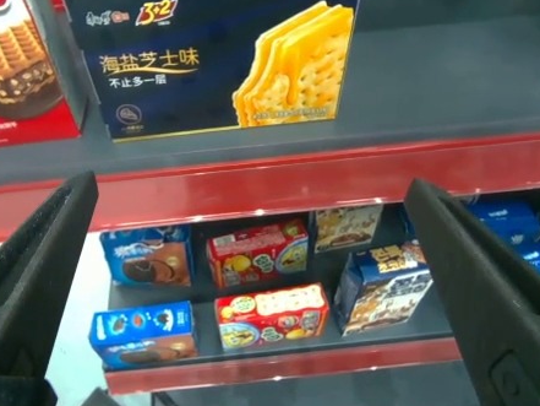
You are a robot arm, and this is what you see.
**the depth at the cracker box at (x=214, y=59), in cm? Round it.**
23

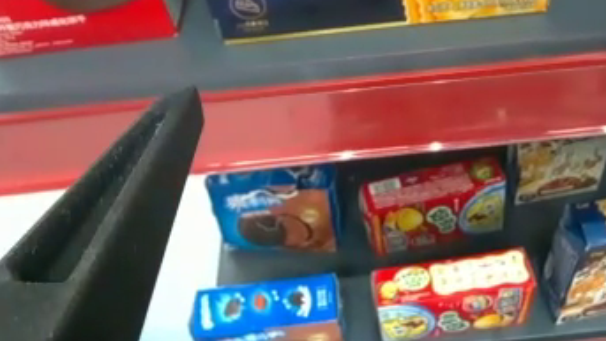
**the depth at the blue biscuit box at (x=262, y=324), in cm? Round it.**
49

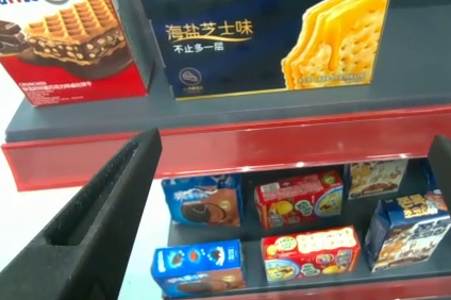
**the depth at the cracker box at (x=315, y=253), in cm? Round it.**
52

